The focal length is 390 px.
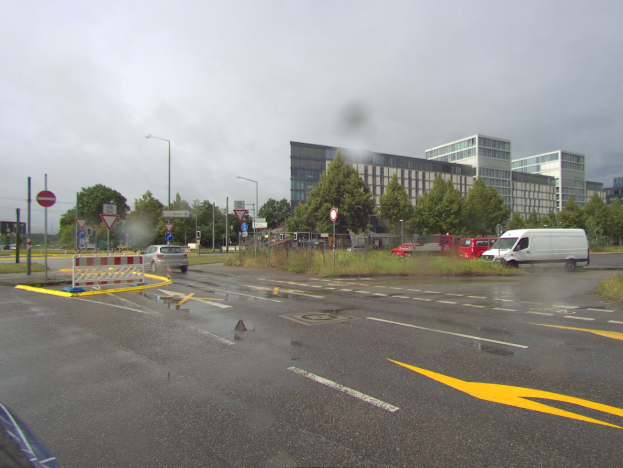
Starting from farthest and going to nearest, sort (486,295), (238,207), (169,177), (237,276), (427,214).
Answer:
(427,214), (169,177), (238,207), (237,276), (486,295)

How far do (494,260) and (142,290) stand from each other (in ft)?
61.5

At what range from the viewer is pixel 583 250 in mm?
23331

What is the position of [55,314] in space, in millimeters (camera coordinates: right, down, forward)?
(-5373, 1649, 8365)

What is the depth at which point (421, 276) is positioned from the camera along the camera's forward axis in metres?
18.5

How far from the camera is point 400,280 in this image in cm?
1821

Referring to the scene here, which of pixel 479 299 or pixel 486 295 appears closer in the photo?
pixel 479 299

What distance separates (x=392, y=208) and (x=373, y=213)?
547cm

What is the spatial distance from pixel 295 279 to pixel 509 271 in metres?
11.5

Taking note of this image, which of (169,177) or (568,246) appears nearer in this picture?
(568,246)

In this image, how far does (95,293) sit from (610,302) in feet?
46.4

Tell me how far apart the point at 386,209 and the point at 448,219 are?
1067 centimetres

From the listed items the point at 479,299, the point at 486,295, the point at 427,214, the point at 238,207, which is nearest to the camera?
the point at 479,299

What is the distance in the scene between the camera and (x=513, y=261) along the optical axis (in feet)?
73.2

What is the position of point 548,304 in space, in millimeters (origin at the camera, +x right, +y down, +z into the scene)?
(14087, 4080, 22646)

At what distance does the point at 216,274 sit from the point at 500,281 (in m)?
14.4

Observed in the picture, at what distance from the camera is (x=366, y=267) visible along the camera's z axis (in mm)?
18333

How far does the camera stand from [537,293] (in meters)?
22.3

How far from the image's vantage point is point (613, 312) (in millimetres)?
10842

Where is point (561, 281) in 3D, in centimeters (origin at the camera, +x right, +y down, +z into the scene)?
(1499, 276, 2279)

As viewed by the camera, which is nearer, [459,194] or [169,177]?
[169,177]

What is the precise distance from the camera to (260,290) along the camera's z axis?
1285 centimetres

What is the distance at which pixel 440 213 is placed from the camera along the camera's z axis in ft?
206
